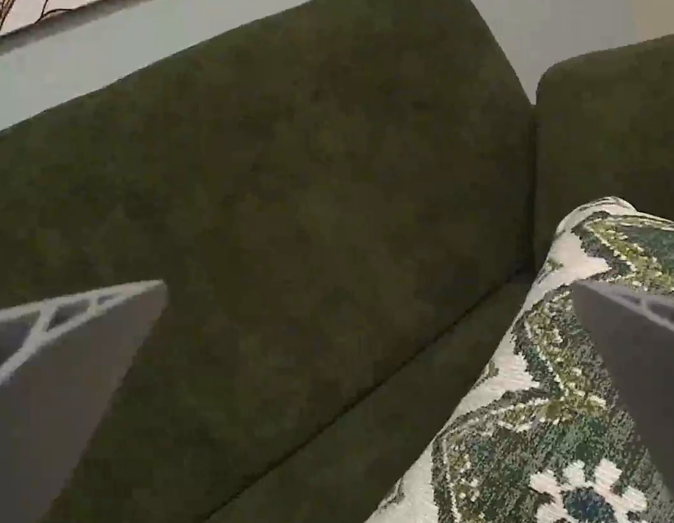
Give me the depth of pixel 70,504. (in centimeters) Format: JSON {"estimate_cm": 58.3}
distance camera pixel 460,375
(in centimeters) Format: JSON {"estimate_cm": 67.6}
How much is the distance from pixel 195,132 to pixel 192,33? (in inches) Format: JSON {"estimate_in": 16.7}
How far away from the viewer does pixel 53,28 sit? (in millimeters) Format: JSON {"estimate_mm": 883}
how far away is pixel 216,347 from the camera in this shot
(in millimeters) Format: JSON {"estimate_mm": 641}
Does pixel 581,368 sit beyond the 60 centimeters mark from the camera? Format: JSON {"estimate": false}
